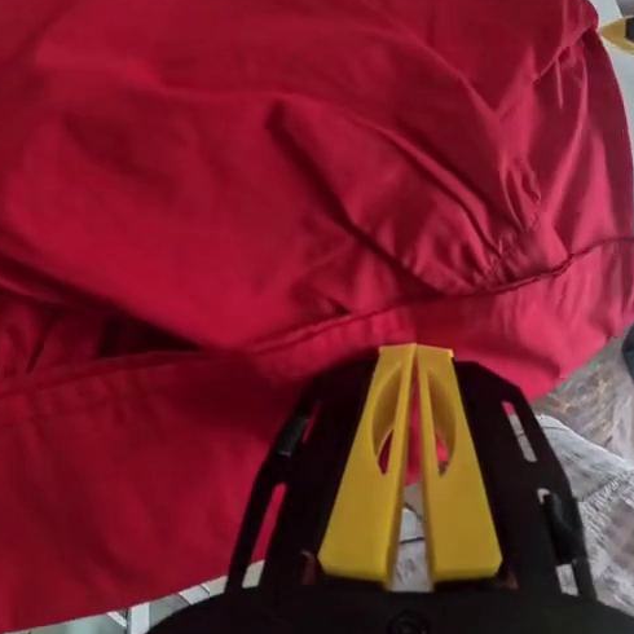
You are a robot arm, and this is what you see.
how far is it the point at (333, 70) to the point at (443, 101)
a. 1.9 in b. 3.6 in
a.

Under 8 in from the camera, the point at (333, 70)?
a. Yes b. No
a.

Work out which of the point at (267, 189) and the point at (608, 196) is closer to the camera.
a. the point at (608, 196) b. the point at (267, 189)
b.

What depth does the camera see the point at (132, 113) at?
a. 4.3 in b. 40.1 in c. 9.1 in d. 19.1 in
a.

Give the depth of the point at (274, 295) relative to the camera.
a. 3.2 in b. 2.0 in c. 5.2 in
c.

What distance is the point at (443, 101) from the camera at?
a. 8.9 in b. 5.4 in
b.

